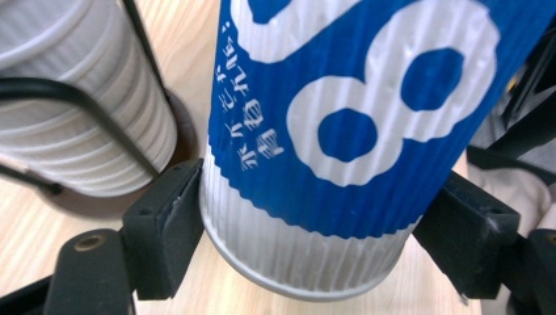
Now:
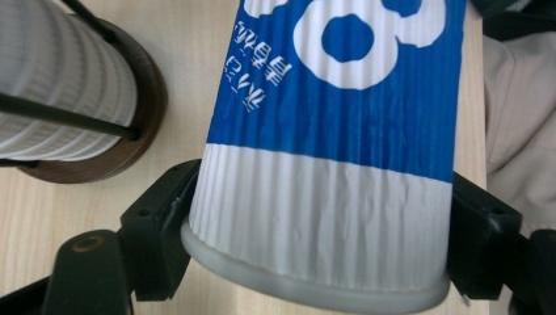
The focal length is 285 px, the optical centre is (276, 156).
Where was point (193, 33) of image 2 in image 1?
hidden
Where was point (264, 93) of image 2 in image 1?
moved
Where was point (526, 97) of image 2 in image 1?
hidden
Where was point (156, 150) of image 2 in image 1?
hidden
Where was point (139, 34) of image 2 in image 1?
[188, 102]
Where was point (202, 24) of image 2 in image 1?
hidden
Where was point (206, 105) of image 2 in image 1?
hidden
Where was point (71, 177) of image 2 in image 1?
[88, 211]
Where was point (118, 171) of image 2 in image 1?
hidden
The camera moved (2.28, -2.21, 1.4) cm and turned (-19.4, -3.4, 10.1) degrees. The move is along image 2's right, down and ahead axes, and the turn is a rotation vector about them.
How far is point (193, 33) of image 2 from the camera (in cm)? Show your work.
Match in image 1: hidden, so can't triangulate
Depth by eye ≈ 19.6 cm
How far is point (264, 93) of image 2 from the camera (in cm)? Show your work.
Match in image 1: it moved, so can't triangulate
Depth by eye ≈ 6.1 cm
